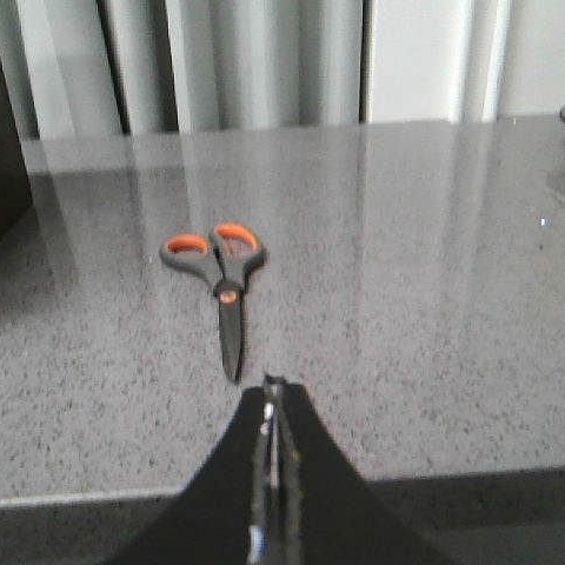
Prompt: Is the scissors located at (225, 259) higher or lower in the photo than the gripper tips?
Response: In the photo, the scissors located at (225, 259) appears higher than the gripper tips.

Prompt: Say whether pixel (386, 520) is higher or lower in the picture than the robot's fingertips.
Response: Pixel (386, 520) is lower in the picture.

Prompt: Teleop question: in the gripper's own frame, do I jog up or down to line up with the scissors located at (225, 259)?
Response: Go down.

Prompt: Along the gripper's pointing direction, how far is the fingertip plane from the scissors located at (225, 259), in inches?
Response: Close to 12.3in.

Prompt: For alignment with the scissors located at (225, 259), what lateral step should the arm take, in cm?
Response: It's 3.4cm to the left.

